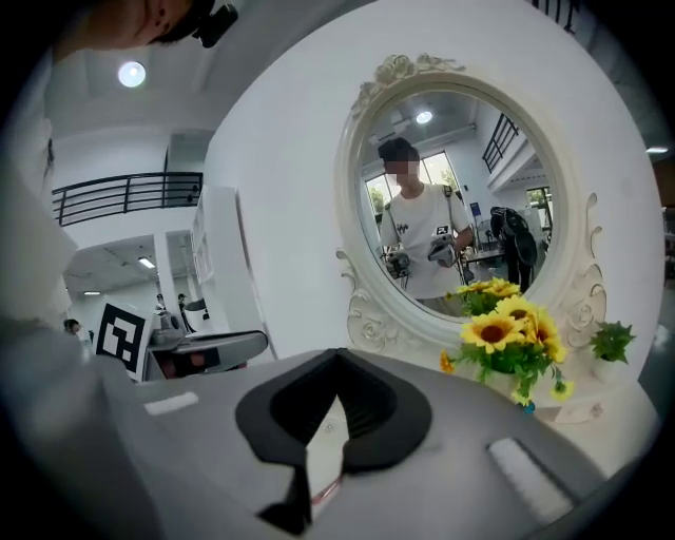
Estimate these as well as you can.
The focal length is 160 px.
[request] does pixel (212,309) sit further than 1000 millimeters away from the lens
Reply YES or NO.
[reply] YES.
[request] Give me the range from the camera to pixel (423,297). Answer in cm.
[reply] The depth is 34.5 centimeters.
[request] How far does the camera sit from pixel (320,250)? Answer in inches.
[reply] It's about 21.7 inches away.
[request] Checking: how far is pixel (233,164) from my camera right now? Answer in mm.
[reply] That's 1018 millimeters.
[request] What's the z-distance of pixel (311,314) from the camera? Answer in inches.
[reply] 26.2 inches from the camera.
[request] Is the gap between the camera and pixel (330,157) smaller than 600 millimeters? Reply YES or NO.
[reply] YES.
